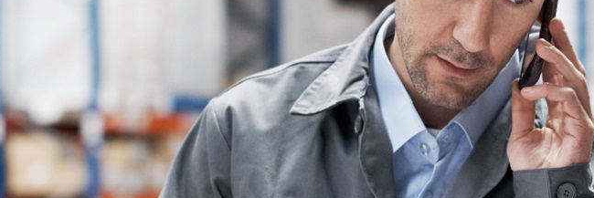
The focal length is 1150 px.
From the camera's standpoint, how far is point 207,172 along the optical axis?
1.93 m

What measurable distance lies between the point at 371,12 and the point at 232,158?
15.2 ft

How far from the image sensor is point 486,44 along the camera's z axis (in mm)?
1749

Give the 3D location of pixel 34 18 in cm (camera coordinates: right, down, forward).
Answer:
(-122, -38, 545)

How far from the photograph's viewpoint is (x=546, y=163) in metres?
1.68

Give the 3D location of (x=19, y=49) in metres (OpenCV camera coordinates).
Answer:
(-1.30, -0.23, 5.47)

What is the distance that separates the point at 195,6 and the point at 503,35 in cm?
368

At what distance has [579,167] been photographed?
5.40 ft

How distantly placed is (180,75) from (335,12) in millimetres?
1193

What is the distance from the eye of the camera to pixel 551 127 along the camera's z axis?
175cm

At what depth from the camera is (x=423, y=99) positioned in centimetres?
195

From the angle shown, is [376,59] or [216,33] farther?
[216,33]

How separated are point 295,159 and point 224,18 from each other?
3804 mm

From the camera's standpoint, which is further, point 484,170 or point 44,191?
point 44,191

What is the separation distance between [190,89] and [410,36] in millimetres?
3568

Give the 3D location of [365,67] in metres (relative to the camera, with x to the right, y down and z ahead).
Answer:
(0.12, -0.05, 1.94)

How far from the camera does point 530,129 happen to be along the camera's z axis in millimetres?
1748

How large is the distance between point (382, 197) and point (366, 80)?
210 millimetres

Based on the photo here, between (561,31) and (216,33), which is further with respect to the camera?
(216,33)

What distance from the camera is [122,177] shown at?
5.22m

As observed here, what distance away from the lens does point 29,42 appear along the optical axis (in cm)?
545
